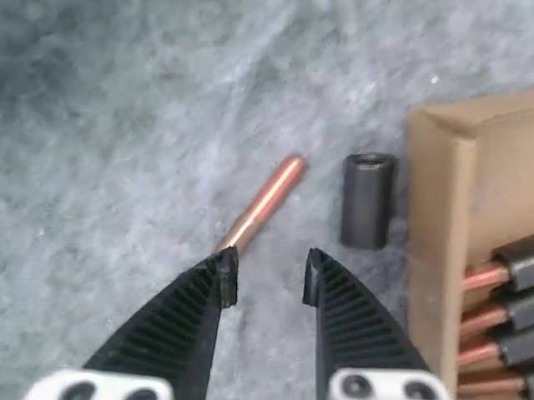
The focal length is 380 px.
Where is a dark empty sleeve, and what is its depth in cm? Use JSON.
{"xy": [367, 201], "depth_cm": 13.5}
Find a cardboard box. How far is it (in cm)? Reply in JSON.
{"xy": [434, 209], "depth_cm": 12.2}
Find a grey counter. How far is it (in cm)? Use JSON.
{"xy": [126, 100], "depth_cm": 12.8}
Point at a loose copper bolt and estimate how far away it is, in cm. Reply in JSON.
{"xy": [263, 201], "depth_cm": 14.0}
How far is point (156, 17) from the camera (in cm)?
12.0
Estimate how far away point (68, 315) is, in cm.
15.8
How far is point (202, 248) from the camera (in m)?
0.151
